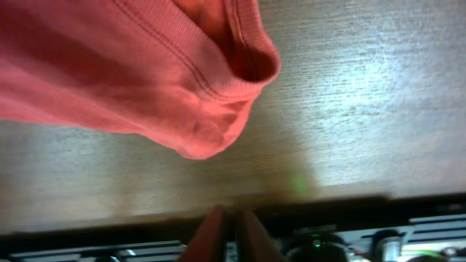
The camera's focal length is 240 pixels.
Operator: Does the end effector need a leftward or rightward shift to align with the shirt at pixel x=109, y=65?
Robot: Left
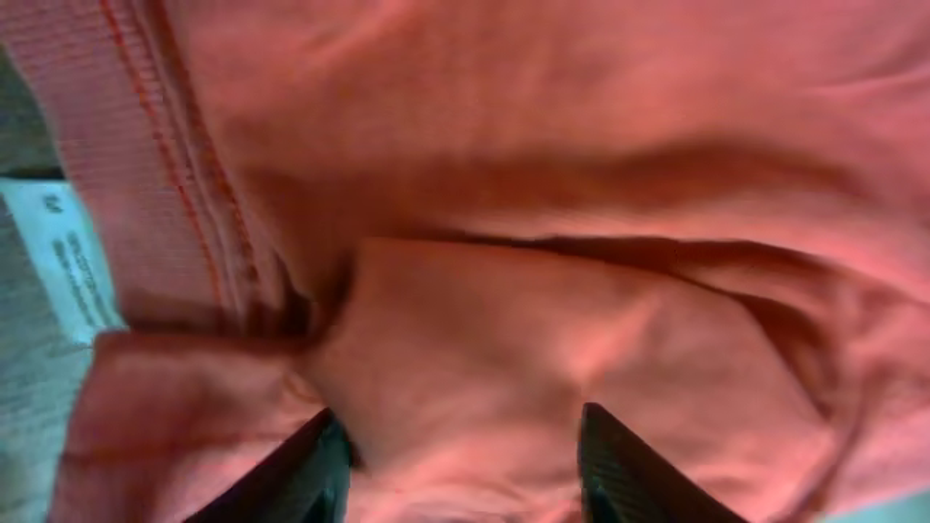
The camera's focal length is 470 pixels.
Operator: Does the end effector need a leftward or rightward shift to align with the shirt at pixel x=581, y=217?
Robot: Right
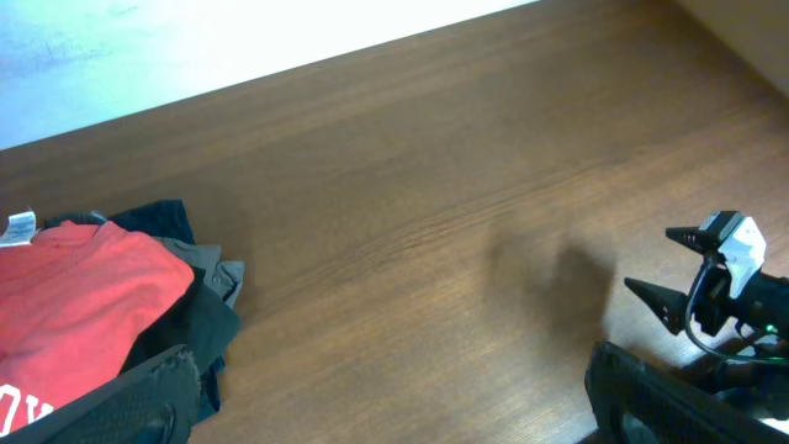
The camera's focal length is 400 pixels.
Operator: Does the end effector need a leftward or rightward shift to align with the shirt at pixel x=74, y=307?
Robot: Left
